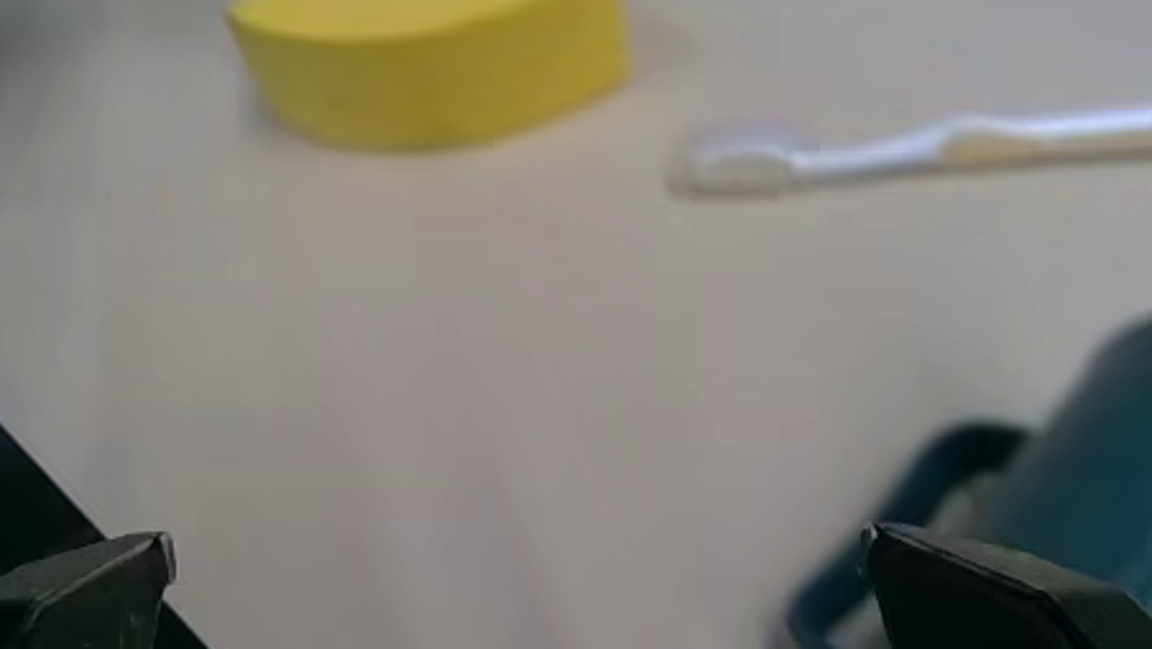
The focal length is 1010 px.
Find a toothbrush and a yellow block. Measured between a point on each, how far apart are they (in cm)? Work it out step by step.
Toothbrush: at (734, 159), depth: about 31.0 cm
Yellow block: at (468, 37), depth: about 31.8 cm
Difference in the image plane: about 9.2 cm
Depth difference = 31.8 - 31.0 = 0.8 cm
Distance = sqrt(difference in the image plane^2 + depth difference^2) = sqrt(9.2^2 + 0.8^2) = 9.2 cm
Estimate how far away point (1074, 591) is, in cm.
7.5
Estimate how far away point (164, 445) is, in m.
0.314
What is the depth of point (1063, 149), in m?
0.279
